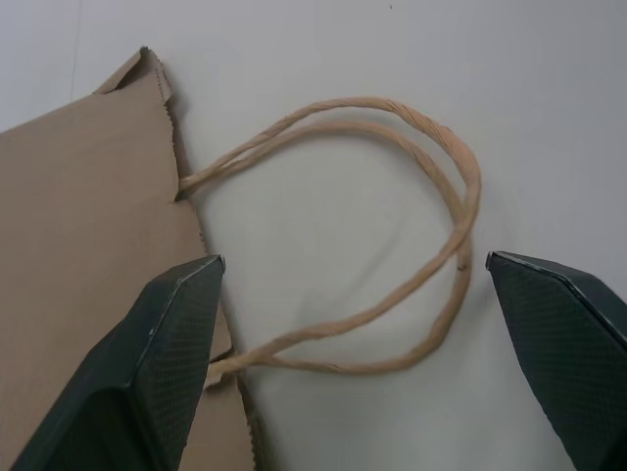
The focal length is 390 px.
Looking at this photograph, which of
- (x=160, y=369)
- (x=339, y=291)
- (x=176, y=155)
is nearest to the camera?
(x=160, y=369)

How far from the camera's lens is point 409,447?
0.326ft

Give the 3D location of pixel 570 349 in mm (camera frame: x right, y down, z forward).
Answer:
(47, 20, 70)

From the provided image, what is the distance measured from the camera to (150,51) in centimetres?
20.1

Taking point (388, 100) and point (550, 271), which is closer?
point (550, 271)

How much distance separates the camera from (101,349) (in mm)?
61

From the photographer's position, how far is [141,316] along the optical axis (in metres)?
0.066

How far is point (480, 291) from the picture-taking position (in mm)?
104

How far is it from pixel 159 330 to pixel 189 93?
0.510 ft

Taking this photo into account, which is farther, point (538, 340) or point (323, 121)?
point (323, 121)

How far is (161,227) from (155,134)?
0.051 m

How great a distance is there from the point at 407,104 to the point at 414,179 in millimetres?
28

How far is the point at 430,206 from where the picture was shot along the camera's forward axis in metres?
0.117

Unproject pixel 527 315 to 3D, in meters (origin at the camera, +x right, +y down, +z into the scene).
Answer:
(0.047, 0.017, 0.084)

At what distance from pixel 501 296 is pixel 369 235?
0.143 feet

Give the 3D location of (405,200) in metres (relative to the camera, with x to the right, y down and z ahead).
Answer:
(0.029, -0.012, 0.122)

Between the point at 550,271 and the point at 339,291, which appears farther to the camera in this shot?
the point at 339,291

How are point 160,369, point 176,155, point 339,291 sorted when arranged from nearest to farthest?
point 160,369 → point 339,291 → point 176,155

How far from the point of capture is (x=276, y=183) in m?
0.146

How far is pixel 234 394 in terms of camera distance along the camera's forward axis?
11.5cm

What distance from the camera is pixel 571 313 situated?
6.9 centimetres

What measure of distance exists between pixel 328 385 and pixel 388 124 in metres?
0.087

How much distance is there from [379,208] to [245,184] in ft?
0.182
